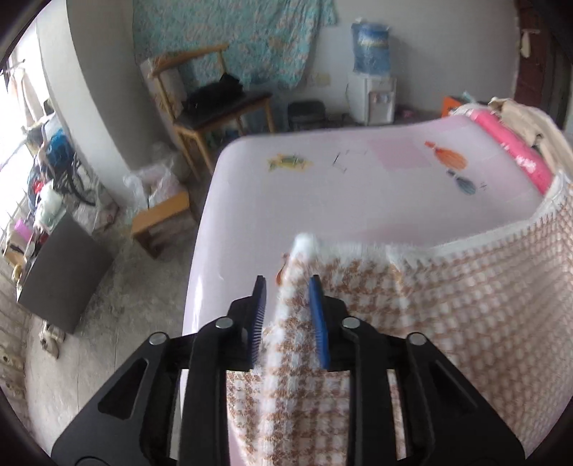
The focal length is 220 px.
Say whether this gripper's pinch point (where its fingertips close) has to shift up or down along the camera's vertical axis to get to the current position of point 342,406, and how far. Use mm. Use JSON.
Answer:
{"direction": "down", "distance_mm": 79}

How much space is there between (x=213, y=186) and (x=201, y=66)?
4.251ft

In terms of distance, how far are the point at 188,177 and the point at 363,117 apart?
121.5 cm

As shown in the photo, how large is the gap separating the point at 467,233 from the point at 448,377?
250 millimetres

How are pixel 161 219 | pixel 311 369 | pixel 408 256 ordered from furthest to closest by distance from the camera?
pixel 161 219 > pixel 408 256 > pixel 311 369

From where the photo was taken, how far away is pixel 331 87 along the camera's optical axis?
1.325 meters

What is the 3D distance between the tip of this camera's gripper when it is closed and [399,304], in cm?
9.2

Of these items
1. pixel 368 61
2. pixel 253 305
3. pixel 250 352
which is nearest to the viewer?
pixel 250 352

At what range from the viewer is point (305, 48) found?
1.061m

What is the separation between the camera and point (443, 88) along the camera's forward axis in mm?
1254

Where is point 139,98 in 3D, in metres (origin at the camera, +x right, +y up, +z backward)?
(-0.934, 0.816, -0.967)

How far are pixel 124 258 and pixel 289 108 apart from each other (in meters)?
1.287

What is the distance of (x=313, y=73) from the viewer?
123.3cm

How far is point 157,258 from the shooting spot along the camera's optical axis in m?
0.884

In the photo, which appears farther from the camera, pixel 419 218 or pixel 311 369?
pixel 419 218

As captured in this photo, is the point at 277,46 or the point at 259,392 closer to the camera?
the point at 259,392

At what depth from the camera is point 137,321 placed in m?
0.694

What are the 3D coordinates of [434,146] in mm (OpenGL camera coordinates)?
(280, 156, -333)

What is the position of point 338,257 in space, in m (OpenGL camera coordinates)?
(0.037, -0.021, -0.159)

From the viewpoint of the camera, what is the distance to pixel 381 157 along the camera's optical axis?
1.073 ft

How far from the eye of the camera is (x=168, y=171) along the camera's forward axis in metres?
1.021

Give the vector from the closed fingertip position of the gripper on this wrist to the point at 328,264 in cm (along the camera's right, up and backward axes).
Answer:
(2.9, 0.9, -2.4)

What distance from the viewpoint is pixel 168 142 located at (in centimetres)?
124.8

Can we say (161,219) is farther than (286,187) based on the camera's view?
Yes

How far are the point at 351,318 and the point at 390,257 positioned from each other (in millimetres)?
110

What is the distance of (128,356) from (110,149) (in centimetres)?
103.1

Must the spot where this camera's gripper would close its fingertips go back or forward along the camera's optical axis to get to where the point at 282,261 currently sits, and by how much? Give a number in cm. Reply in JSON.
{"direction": "forward", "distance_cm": 10.1}
